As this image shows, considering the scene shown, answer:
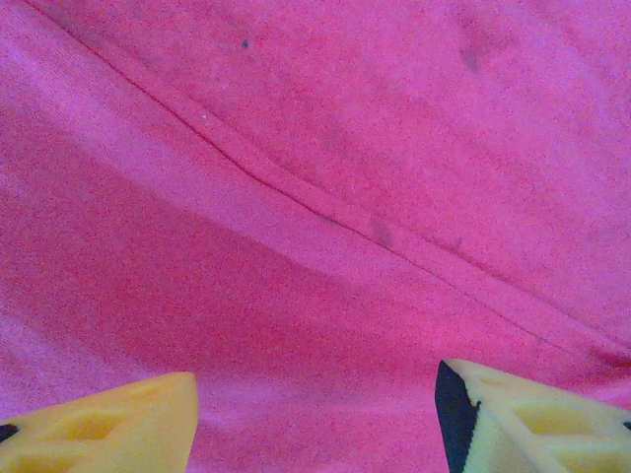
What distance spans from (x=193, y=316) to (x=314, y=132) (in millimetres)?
75

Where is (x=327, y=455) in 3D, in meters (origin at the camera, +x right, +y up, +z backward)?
(0.007, -0.087, -0.154)

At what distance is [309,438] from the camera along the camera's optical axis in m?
0.15

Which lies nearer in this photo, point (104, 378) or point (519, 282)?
point (104, 378)

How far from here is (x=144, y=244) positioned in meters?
0.12

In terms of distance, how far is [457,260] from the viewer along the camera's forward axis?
0.536 ft

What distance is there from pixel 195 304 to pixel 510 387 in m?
0.09

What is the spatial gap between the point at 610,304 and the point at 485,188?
108 millimetres

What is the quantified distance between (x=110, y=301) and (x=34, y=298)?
0.80 inches

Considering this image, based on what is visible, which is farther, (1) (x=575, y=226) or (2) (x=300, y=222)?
(1) (x=575, y=226)

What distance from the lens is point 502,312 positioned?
6.95 inches

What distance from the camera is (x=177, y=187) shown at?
0.12 m

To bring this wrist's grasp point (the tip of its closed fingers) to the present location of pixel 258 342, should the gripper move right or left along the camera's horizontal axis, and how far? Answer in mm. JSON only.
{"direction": "left", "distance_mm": 20}

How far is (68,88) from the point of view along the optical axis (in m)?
0.11

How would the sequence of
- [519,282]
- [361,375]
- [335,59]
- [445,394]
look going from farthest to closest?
[519,282], [361,375], [335,59], [445,394]

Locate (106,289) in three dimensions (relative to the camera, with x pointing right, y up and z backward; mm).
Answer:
(-63, -16, -118)

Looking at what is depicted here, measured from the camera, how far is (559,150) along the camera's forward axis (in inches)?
6.89

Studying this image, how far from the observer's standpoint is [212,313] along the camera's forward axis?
13.0 centimetres

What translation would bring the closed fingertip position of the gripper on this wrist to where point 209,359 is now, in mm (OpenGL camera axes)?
(-36, -7, -38)

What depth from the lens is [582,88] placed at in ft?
0.57

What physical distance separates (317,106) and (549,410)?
0.11 m

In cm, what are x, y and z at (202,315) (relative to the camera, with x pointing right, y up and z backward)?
(-3.6, -2.6, -12.9)

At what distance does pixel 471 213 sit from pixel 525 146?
3.9 centimetres

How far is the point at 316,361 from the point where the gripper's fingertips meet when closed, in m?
0.05

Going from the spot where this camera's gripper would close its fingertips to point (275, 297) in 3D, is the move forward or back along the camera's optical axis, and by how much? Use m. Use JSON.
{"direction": "forward", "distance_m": 0.044}

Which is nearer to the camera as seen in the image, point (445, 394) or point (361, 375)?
point (445, 394)

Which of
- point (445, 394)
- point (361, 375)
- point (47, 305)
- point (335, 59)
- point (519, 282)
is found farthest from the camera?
point (519, 282)
